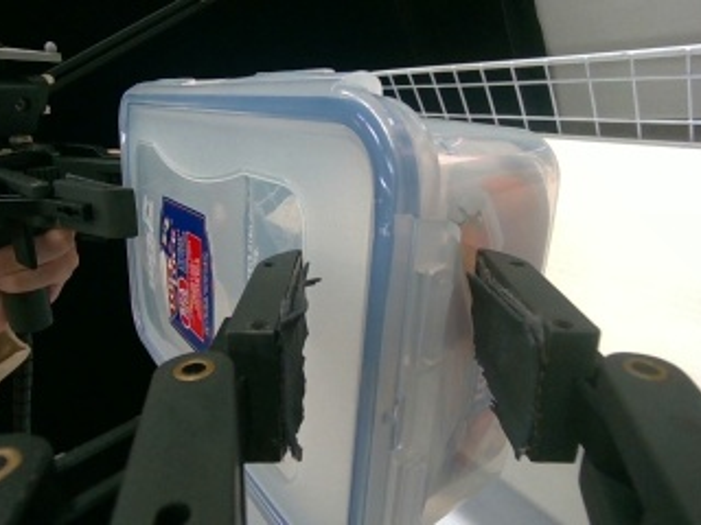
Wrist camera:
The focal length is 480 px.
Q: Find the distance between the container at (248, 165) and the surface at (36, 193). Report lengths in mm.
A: 131
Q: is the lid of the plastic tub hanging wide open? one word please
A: no
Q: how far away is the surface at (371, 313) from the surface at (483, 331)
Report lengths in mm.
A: 23
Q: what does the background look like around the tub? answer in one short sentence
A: it's dark on one side, with a bright white surface and a white wire grid on the other.
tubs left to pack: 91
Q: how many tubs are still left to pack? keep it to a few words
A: 91 tubs
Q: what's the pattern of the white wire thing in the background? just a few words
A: a grid of thin wires
